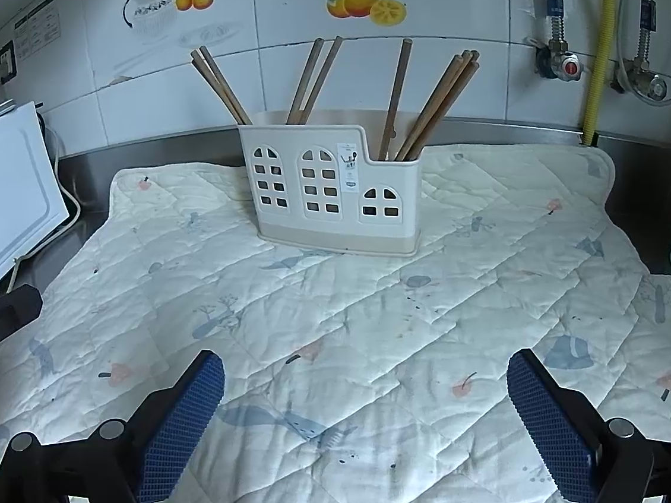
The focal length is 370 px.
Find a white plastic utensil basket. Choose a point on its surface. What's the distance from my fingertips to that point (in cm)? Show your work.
Where the fingertips would meet: at (365, 354), depth ≈ 12.9 cm
White plastic utensil basket: at (319, 190), depth ≈ 36.9 cm
Ahead = object depth - fingertip depth = 36.9 - 12.9 = 24.0 cm
Right of the fingertips ≈ -4.5 cm
Down from the fingertips ≈ -10.1 cm
Distance = sqrt(ahead^2 + right^2 + down^2) = sqrt(24.0^2 + (-4.5)^2 + (-10.1)^2) = 26.4 cm
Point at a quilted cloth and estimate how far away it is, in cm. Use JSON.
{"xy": [365, 474], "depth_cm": 19.6}
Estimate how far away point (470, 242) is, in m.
0.403
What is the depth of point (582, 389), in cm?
22.6
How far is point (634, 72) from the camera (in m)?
0.337
